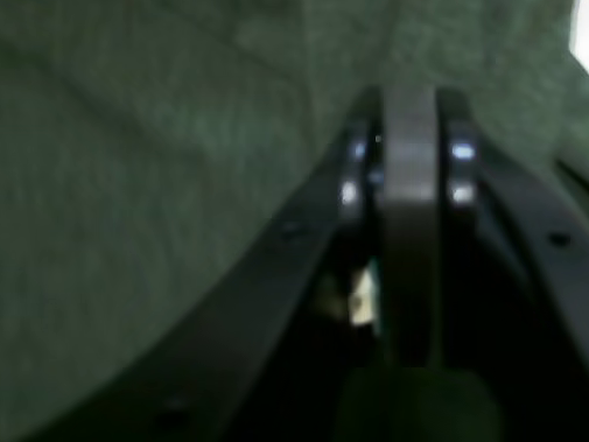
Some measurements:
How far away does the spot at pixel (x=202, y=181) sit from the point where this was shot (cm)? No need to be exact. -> 15 centimeters
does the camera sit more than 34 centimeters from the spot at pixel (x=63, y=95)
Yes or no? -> no
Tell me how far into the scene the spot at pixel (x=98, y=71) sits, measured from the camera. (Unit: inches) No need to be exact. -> 6 inches
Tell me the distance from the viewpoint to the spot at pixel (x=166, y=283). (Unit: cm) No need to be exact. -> 17 centimeters
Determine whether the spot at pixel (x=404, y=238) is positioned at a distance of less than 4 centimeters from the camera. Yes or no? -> no
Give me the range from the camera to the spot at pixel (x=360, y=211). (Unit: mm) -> 93 millimeters
